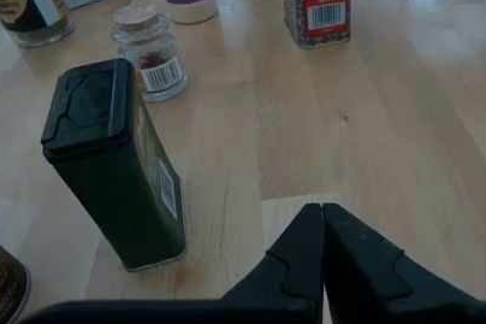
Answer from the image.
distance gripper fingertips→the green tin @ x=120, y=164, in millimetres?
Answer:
roughly 82mm
